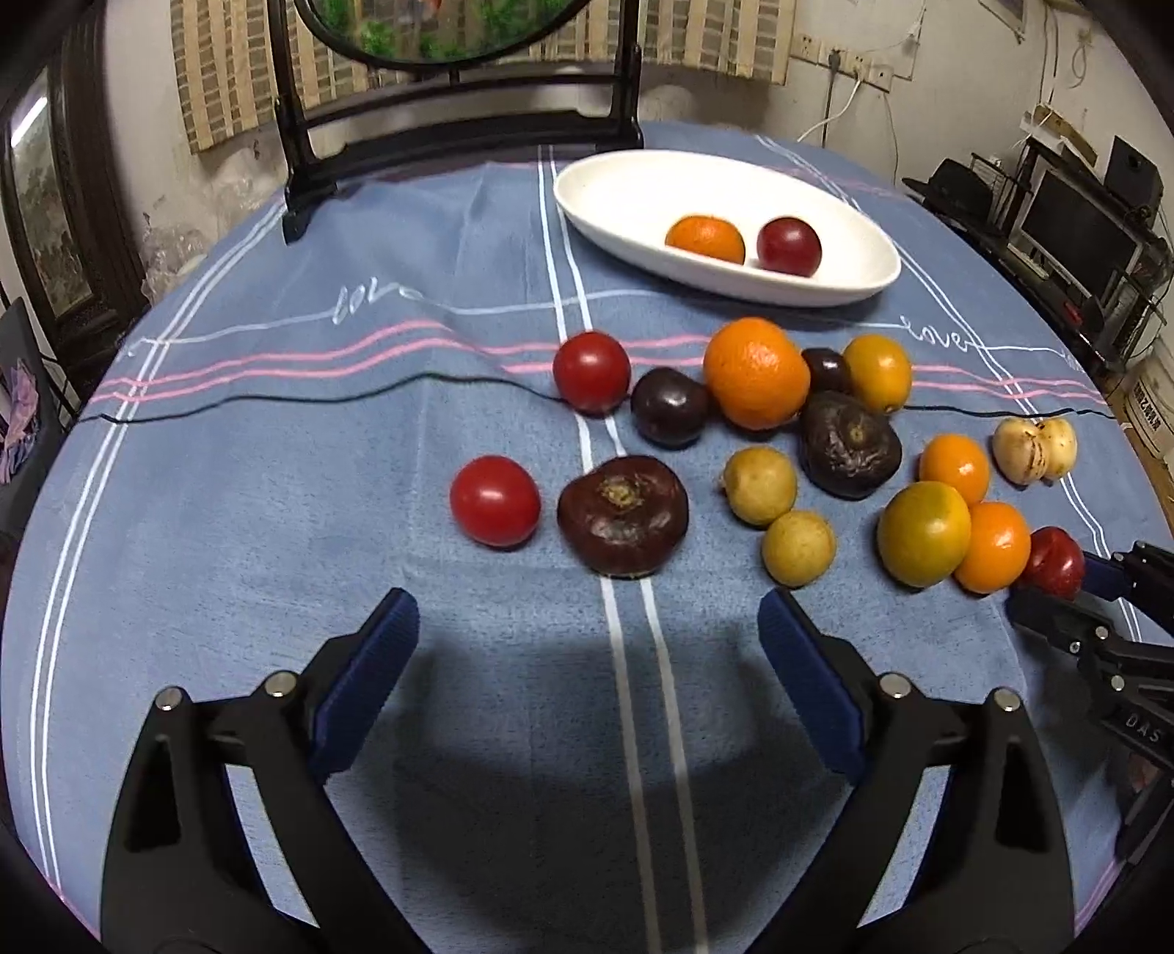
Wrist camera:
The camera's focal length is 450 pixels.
If a zoomed-in crop is centered on the red plum @ [789, 246] and I want it on the red tomato @ [496, 501] instead, which way do I slide the crop, right or left?
=> left
To keep the red plum @ [789, 246] in the shot while discarding one half, left or right, which half goes?
=> left
Suppose a leash fixed at the camera lets a toy go as far as the dark purple fruit @ [624, 514] at most. Could the toy get to the red plum @ [789, 246]?
=> no
